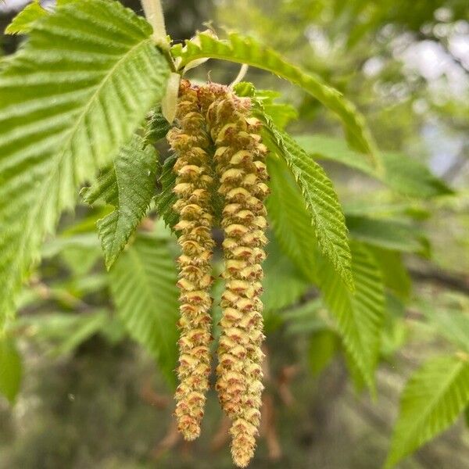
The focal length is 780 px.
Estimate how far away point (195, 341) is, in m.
0.12
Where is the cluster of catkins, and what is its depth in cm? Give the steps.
Location: (242, 193)
Opposite edges: (214, 84), (239, 465)
Apparent size = sqrt((239 - 214)**2 + (465 - 84)**2) = 382 px
Physical size ~ 6.1 cm
Distance from the camera = focal length * physical size / apparent size = 780 * 6.1 / 382 = 12.5 cm
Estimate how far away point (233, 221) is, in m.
0.12
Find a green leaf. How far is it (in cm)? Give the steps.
Location: (285, 71)
Opposite edges: (196, 35), (374, 144)
Apparent size = sqrt((374 - 196)**2 + (144 - 35)**2) = 209 px
Physical size ~ 3.3 cm
Distance from the camera = focal length * physical size / apparent size = 780 * 3.3 / 209 = 12.3 cm
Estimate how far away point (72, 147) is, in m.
0.11
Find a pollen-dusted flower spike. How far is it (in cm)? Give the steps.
Location: (238, 263)
Opposite edges: (226, 87), (245, 466)
Apparent size = sqrt((245 - 226)**2 + (466 - 87)**2) = 379 px
Physical size ~ 6.0 cm
Distance from the camera = focal length * physical size / apparent size = 780 * 6.0 / 379 = 12.3 cm
